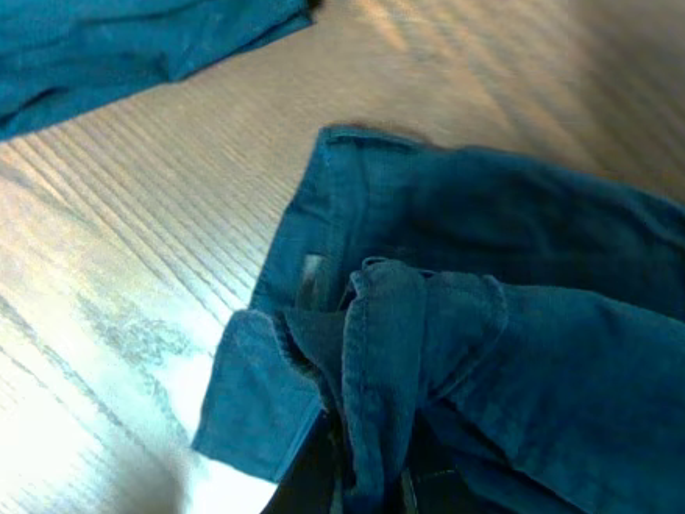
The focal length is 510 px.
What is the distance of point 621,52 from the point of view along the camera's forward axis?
0.854ft

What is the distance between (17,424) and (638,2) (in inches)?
16.23

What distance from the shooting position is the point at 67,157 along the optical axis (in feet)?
0.95

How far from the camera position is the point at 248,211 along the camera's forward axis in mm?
280

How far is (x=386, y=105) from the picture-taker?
27.3 cm

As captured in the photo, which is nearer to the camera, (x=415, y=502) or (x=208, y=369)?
(x=415, y=502)

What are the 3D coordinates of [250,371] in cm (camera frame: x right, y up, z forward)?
(-4.9, -6.1, 27.4)

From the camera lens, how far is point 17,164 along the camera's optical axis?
0.961 ft

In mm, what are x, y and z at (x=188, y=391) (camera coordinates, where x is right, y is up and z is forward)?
(-84, -74, 284)

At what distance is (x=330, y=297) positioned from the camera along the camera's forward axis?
0.26 metres

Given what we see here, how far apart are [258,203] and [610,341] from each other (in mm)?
186

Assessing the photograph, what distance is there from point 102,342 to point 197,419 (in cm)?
6.8

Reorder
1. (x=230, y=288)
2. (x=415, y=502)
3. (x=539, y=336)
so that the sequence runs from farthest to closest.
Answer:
1. (x=230, y=288)
2. (x=539, y=336)
3. (x=415, y=502)

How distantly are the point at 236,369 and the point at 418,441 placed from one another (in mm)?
213

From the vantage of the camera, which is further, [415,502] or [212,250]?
[212,250]

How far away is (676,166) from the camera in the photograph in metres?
0.26

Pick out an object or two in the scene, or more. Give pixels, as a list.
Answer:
- bunched fabric (383, 361)

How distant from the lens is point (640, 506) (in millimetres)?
215
